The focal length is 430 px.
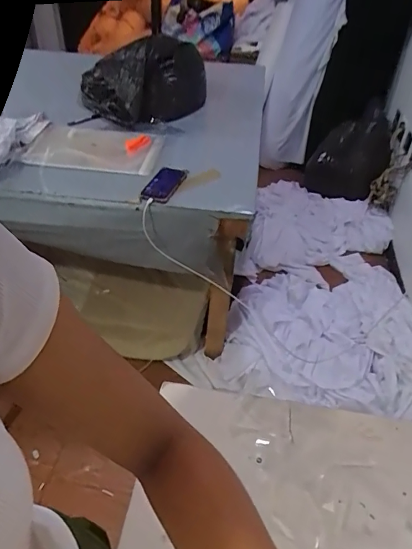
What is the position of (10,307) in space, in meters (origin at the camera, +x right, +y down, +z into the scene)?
(-0.108, 0.018, 0.238)

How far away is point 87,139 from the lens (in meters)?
1.38

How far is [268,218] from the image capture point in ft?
6.96

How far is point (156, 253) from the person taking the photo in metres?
1.20

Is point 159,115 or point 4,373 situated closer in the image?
point 4,373

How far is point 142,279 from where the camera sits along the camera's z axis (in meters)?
1.75

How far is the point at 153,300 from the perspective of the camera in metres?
1.73

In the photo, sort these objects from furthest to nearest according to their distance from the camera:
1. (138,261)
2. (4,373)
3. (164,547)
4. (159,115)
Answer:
(159,115)
(138,261)
(164,547)
(4,373)

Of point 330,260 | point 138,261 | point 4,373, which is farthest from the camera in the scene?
point 330,260

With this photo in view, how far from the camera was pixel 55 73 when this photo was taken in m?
1.66

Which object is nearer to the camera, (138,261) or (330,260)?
(138,261)

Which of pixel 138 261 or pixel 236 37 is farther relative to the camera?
pixel 236 37

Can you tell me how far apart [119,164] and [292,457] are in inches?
40.18

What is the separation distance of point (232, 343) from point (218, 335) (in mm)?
65

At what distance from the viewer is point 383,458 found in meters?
0.52

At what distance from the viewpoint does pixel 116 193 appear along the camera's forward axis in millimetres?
1151

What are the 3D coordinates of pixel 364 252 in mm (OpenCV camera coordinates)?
(818, -113, 2231)

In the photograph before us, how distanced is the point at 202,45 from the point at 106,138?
1398mm

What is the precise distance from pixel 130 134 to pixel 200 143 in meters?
0.24

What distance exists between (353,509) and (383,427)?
4.42 inches

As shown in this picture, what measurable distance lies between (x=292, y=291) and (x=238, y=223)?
60.9 cm

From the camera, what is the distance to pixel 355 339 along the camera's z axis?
5.181ft

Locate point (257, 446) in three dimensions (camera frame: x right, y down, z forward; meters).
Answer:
(0.063, 0.208, 0.521)
